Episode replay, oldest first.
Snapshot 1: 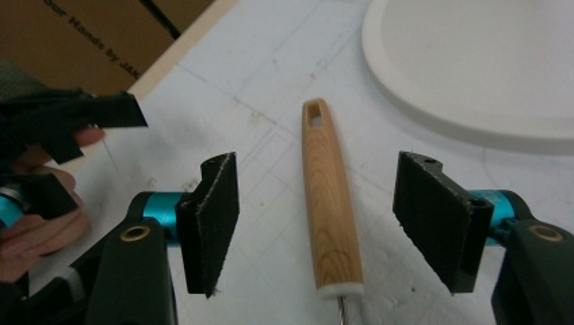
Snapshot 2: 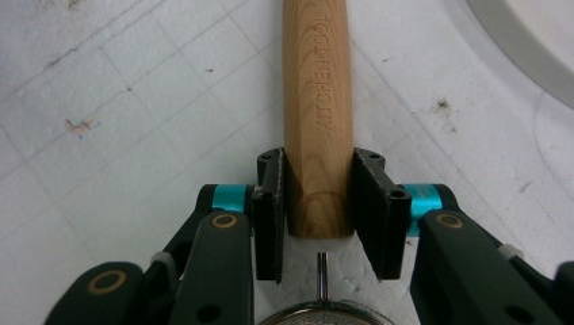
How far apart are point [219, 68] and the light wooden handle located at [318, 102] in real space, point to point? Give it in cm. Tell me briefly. They're about 4.3 cm apart.
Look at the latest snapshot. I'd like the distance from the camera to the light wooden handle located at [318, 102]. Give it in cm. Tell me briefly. It's about 9.7 cm away.
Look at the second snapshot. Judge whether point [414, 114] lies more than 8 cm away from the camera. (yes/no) Yes
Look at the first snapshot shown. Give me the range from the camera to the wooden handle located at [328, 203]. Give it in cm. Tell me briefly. Approximately 14.7 cm.
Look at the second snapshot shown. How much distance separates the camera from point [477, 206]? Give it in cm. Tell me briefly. It's about 10.7 cm away.
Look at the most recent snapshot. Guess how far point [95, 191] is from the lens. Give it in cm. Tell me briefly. Close to 10.9 cm.
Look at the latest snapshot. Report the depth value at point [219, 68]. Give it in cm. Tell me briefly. I'd say 11.2 cm.
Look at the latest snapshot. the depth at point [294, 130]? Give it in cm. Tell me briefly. Around 9.0 cm.
